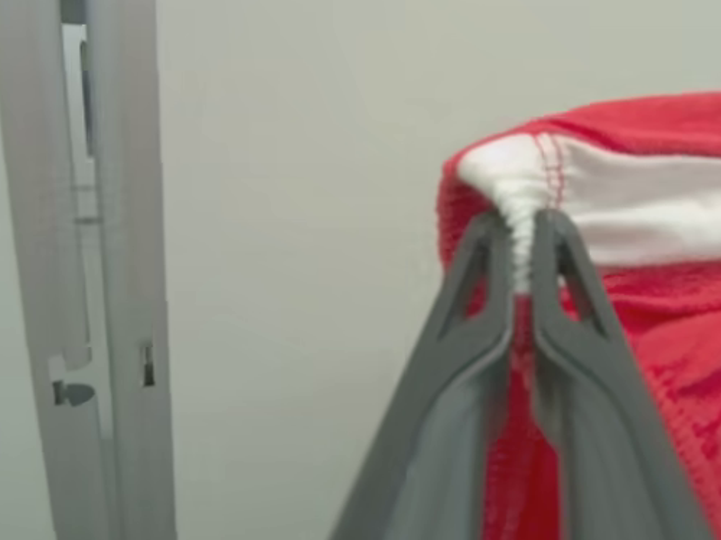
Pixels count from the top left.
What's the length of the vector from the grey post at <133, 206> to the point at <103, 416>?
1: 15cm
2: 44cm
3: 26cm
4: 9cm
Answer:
1: 15cm
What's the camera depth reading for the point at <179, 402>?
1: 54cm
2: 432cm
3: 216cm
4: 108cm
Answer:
1: 54cm
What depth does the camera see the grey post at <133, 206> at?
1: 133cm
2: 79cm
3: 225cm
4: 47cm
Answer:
4: 47cm
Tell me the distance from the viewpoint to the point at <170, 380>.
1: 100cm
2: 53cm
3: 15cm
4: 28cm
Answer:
2: 53cm
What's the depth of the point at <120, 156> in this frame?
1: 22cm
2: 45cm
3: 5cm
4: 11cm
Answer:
2: 45cm
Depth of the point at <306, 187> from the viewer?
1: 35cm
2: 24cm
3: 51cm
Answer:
3: 51cm
